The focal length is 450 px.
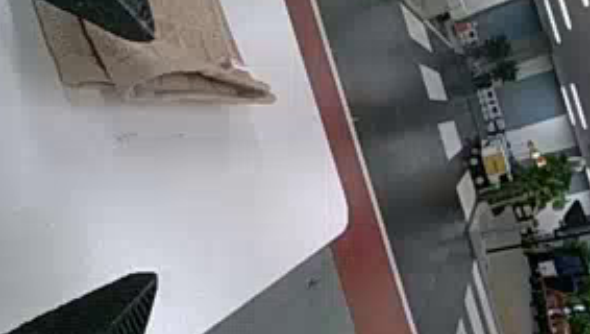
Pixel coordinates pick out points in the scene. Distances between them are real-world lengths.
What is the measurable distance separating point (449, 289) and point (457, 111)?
566.4 centimetres

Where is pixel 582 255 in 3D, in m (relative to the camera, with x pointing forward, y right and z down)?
(12.018, 8.063, 2.496)

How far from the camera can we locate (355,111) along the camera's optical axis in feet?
10.945

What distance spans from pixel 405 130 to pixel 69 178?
455.0cm

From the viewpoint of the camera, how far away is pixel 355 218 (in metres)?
2.767

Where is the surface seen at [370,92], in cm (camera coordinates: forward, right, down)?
(383.0, 64.7, -63.6)

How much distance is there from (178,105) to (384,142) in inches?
141.75

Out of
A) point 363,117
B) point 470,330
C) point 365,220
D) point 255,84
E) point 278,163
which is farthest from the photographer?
point 470,330

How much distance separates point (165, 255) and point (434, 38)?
1007.8 cm

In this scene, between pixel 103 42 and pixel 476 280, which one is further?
pixel 476 280

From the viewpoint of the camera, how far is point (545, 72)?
13588mm

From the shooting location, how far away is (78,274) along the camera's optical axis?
25.2 cm

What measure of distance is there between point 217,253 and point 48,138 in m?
0.143

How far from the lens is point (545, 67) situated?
1356.1 centimetres

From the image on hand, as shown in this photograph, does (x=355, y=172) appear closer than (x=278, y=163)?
No

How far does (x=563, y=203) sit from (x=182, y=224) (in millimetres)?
9233

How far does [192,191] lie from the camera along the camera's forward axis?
345 millimetres

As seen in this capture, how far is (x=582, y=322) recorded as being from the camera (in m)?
10.110

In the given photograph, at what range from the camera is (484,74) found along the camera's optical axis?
549.27 inches

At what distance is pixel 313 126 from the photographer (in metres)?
0.563

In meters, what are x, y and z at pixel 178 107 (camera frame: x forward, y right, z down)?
(0.356, -0.089, -0.046)

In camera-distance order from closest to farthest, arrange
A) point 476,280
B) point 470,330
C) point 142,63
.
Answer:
point 142,63 < point 470,330 < point 476,280

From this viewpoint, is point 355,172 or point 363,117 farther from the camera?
point 363,117
